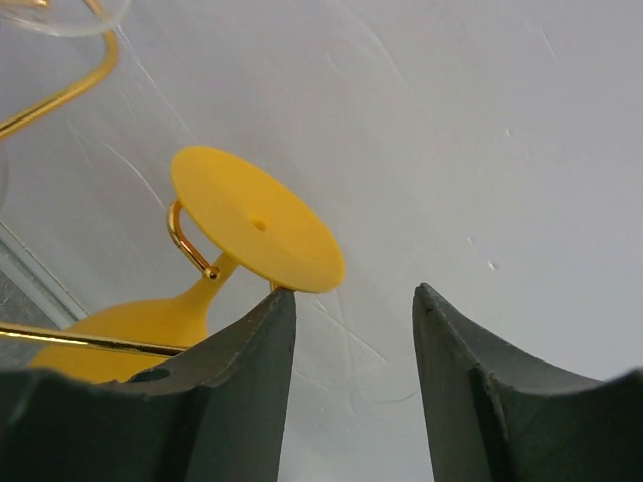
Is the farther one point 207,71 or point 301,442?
point 301,442

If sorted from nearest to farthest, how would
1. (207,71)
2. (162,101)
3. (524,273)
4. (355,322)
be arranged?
(524,273), (207,71), (162,101), (355,322)

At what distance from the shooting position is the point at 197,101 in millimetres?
288

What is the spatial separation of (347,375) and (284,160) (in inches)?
7.41

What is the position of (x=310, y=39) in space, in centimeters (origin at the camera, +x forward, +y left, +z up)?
(23.7, 0.5, 11.0)

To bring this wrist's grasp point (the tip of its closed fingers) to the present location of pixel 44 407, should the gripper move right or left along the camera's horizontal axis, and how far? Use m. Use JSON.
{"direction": "left", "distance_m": 0.034}

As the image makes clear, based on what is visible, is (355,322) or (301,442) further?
(301,442)

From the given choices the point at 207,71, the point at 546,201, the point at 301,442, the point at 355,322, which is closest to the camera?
the point at 546,201

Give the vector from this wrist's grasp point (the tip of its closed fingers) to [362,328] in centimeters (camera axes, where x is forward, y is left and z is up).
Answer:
(17.9, -2.0, -4.9)

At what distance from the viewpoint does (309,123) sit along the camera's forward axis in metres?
0.26

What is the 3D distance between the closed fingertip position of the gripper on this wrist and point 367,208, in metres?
0.13

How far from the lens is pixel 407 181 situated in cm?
25.4

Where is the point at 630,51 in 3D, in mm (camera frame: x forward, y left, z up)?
(178, -136, 83)

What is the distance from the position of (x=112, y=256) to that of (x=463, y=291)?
0.31 metres

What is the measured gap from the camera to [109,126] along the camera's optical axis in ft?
1.08

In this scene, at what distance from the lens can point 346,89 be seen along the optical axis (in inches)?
9.54

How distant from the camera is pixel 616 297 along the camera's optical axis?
23.3 cm

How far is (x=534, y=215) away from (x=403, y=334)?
131 mm

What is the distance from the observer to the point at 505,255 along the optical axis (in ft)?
0.82

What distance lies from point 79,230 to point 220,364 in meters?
0.38

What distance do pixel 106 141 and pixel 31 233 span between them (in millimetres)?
146

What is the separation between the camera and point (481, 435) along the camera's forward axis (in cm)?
6.5

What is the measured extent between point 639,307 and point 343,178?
0.19 metres

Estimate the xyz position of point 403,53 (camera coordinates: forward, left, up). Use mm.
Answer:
(220, -42, 96)

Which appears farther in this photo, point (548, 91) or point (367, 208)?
point (367, 208)

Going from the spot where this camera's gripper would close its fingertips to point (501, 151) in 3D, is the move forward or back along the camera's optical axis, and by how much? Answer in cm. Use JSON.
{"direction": "forward", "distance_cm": 7.3}

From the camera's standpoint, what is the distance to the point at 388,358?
332 mm
